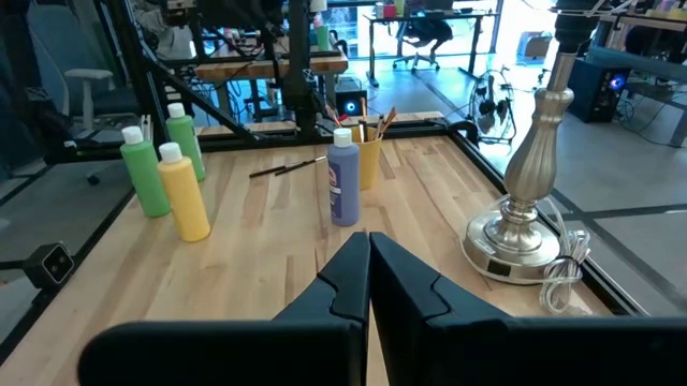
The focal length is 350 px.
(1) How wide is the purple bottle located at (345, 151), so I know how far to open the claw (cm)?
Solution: 4.6 cm
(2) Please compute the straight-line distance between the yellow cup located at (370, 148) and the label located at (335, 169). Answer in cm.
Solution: 12.5 cm
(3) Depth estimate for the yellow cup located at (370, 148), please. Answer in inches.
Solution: 25.2 in
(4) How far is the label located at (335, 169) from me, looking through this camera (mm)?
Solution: 543 mm
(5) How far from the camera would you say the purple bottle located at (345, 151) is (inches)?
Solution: 20.7 in
